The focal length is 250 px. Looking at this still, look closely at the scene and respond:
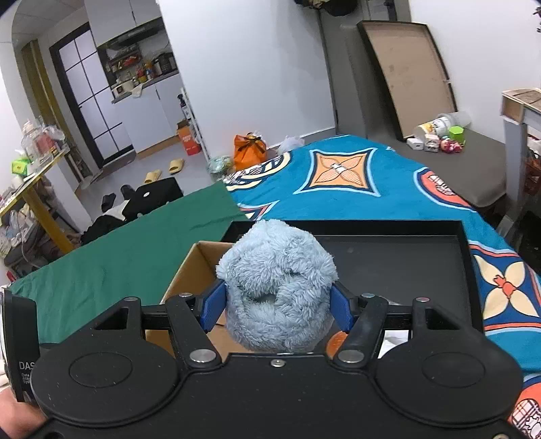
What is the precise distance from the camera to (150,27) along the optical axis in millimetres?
1663

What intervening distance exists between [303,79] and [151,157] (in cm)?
169.1

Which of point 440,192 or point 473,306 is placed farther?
point 440,192

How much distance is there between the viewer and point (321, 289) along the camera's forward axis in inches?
4.79

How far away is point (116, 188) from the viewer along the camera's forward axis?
196.0cm

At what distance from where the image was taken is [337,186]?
503 mm

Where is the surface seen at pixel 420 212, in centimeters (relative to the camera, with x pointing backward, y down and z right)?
(-38.9, -1.7, 24.7)

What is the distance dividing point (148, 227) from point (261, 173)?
310mm

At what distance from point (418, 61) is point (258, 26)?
921 mm

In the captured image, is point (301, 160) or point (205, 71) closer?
point (301, 160)

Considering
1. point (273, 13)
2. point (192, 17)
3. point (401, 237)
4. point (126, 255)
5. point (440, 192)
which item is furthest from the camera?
point (273, 13)

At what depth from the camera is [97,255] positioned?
1.734ft

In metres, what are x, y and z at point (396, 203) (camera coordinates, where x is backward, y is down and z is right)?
(-0.423, -0.035, 0.216)

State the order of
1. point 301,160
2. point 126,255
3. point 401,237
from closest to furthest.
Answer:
1. point 401,237
2. point 126,255
3. point 301,160

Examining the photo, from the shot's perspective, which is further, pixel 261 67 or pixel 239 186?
pixel 261 67

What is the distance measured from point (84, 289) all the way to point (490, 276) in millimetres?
787

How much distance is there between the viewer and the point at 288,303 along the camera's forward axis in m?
0.12

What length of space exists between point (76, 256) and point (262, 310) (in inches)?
27.85

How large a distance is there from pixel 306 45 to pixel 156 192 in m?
1.20

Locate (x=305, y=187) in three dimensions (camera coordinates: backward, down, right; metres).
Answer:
(-0.529, -0.075, 0.058)

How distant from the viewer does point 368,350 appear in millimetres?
58

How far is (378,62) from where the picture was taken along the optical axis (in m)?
0.57

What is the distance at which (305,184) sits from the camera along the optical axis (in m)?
0.53
